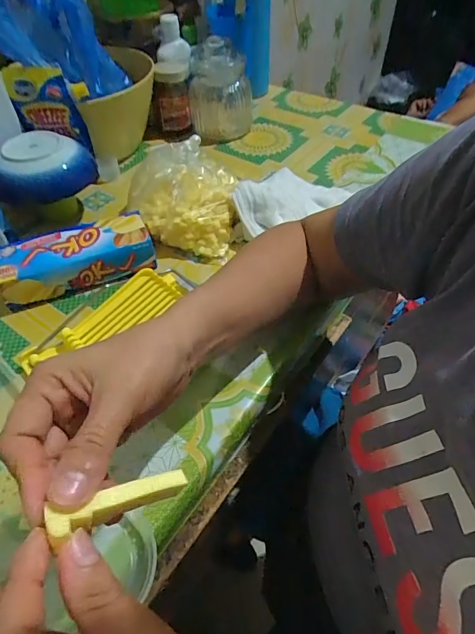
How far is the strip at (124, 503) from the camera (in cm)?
18.3
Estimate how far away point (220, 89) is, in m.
0.61
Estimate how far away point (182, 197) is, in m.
0.46
